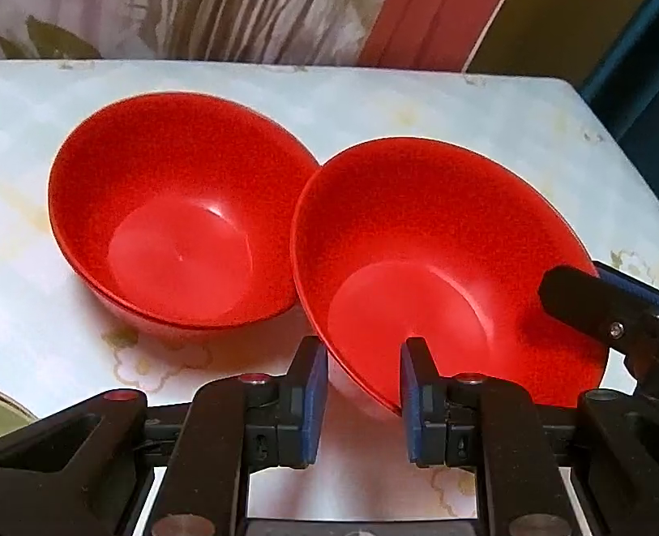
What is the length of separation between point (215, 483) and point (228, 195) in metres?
0.212

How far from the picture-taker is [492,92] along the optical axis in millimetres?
448

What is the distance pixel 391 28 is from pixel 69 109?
0.245 m

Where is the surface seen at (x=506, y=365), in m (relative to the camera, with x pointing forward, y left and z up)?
(0.211, -0.063, -0.036)

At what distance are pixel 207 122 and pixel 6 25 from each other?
0.208m

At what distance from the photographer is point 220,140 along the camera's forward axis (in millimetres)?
264

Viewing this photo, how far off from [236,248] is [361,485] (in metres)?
0.117

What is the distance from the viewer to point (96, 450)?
77mm

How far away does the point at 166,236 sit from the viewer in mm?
260

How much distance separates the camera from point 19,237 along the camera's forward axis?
0.241 m

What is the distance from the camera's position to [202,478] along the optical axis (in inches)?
2.91

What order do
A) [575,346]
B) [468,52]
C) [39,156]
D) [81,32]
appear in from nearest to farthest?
1. [575,346]
2. [39,156]
3. [81,32]
4. [468,52]

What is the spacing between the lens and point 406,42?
1.434 ft

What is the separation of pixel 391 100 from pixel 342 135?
2.46 inches

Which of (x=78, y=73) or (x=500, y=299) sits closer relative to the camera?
(x=500, y=299)

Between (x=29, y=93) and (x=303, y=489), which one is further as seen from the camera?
(x=29, y=93)

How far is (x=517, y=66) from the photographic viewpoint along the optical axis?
509 millimetres

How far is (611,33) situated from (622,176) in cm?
22.0

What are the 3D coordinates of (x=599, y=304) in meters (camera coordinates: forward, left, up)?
(0.181, -0.086, -0.013)

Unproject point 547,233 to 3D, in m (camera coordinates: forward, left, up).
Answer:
(0.211, -0.079, 0.011)

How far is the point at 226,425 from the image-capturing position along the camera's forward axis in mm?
88

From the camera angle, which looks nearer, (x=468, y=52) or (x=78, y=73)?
(x=78, y=73)

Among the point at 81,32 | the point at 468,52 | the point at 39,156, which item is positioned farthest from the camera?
the point at 468,52
